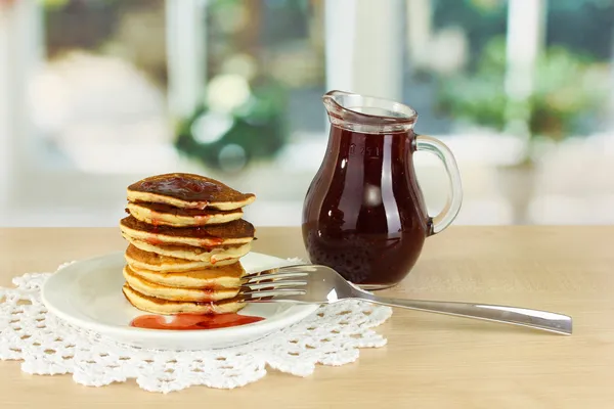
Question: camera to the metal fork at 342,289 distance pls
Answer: approx. 78.0 cm

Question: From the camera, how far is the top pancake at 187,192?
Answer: approx. 78.2 cm

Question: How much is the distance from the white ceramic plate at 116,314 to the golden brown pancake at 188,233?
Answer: approx. 6.9 cm

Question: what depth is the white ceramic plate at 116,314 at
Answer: approx. 78.9 cm

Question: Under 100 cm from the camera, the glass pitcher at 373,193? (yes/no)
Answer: yes

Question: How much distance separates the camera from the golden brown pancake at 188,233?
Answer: approx. 76.8 cm

